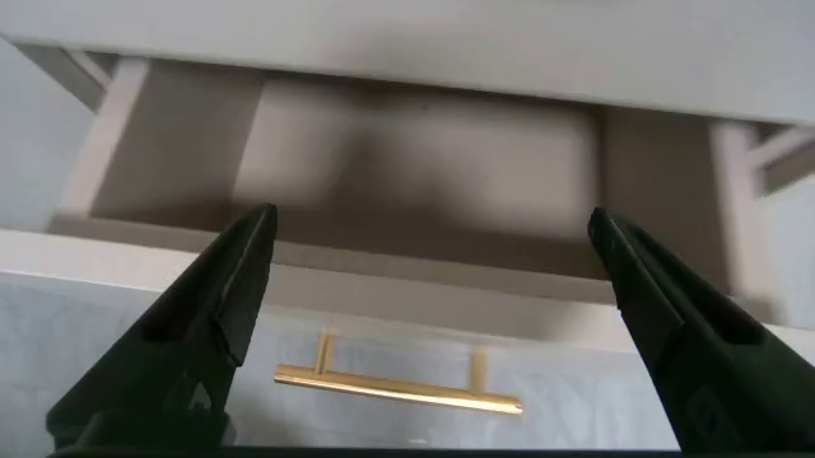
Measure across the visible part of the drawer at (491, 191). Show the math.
Real size ≈ 34.5 cm
Endpoints: (86, 146), (731, 218)
Apparent size = √((731 − 86)² + (218 − 146)²) = 649 px
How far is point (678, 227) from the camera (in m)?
0.255
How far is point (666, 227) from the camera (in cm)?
26.7
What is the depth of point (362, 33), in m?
0.182
